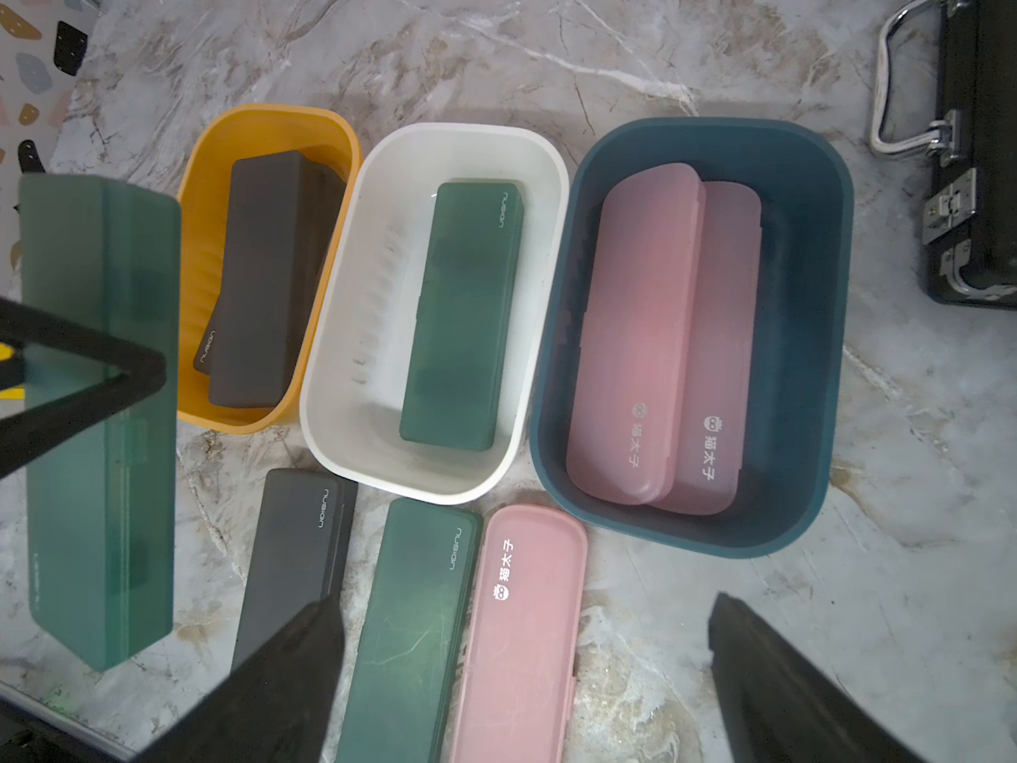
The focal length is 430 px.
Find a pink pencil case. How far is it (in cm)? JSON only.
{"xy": [517, 685], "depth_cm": 28.9}
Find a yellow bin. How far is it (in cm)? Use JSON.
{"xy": [250, 131], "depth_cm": 37.4}
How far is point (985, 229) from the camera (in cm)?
23.9
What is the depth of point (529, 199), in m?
0.342
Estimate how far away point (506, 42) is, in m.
0.394
